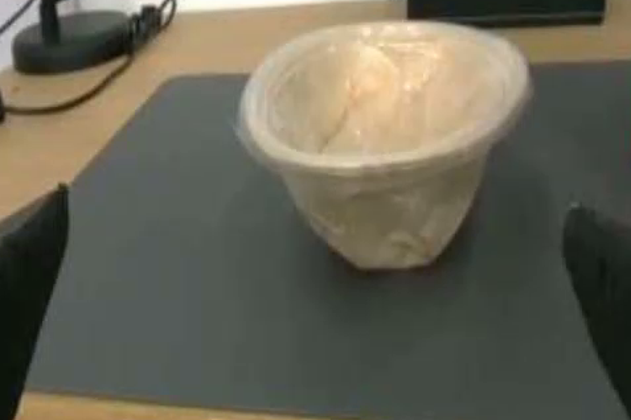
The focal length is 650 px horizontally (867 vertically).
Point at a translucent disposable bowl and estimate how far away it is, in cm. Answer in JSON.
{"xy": [377, 118], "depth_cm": 41.3}
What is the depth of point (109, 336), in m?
0.335
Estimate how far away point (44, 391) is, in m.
0.308
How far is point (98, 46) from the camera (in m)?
0.719
